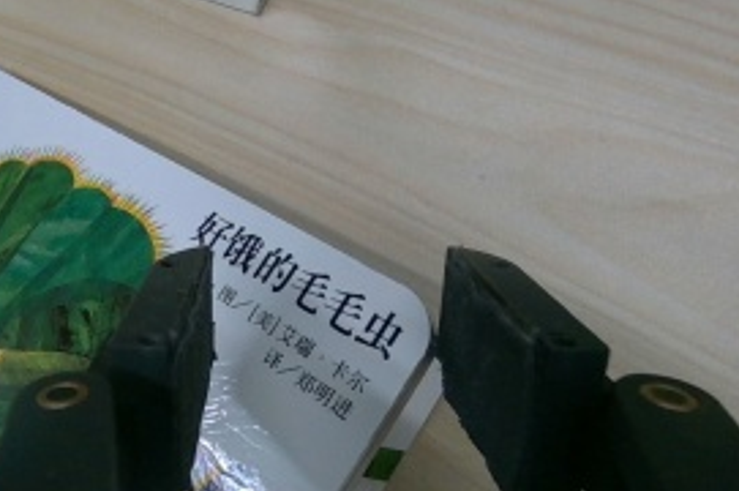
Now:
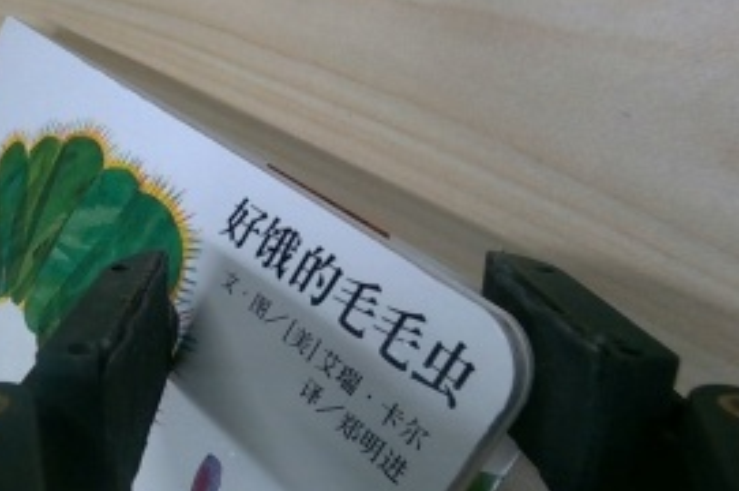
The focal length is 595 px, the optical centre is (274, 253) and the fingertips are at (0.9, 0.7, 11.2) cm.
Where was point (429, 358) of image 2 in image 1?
[368, 325]
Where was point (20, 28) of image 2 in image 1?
out of view
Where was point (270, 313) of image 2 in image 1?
[236, 300]
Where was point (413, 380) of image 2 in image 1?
[356, 342]
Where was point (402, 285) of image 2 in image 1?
[347, 274]
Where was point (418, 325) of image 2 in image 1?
[359, 302]
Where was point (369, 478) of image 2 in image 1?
[322, 419]
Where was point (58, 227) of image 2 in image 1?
[21, 237]
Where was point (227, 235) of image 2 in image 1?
[197, 241]
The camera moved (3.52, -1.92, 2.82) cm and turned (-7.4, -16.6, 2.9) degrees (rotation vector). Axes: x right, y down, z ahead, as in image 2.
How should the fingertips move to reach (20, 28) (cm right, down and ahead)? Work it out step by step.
In image 1: out of view, so can't triangulate
Depth: about 18.6 cm
Right of the camera = (x - centre x) * depth / focal length = (20 - 274) * 18.6 / 595 = -7.9 cm
Down from the camera = (y - centre y) * depth / focal length = (28 - 253) * 18.6 / 595 = -7.0 cm
Offset = (right, down, depth) - fingertips = (-7.9, -7.0, 18.6) - (0.9, 0.7, 11.2) = (-8.8, -7.7, 7.4) cm
Between the fingers? no
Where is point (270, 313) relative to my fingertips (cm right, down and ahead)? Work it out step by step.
In image 1: (236, 300)
Lens distortion: small
Corrected for the turn = (236, 300) rotated by (7.4, 16.6, -2.9) degrees = (411, 220)
Parallax in x = 411 - 270 = 141 px
Pixels from centre = 411 - 274 = 137 px
Depth = (focal length * move right - pixels from centre * move ahead) / parallax = (595 * 3.52 - 137 * 2.82) / 141 = (2094.4 - 386.34) / 141 = 1708.06 / 141 = 12.1 cm
Right of the camera = (x - centre x) * depth / focal length = (270 - 274) * 12.1 / 595 = -0.1 cm
Down from the camera = (y - centre y) * depth / focal length = (313 - 253) * 12.1 / 595 = 1.2 cm
Offset = (right, down, depth) - fingertips = (-0.1, 1.2, 12.1) - (0.9, 0.7, 11.2) = (-1.0, 0.5, 0.9) cm
Between the fingers? maybe
